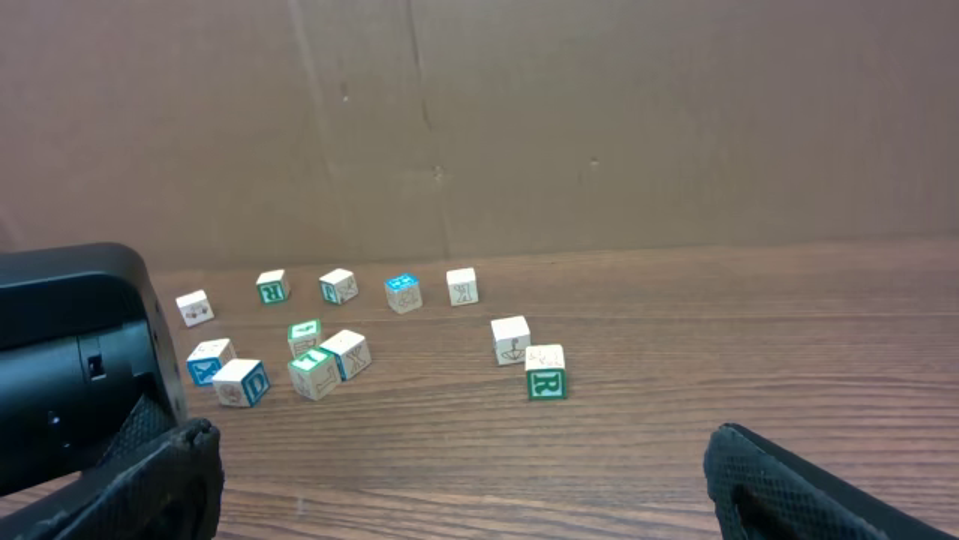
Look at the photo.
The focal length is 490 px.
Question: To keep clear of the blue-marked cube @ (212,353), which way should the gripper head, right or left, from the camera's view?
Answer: right

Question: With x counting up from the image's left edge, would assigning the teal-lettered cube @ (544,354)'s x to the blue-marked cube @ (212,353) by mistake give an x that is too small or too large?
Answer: too large

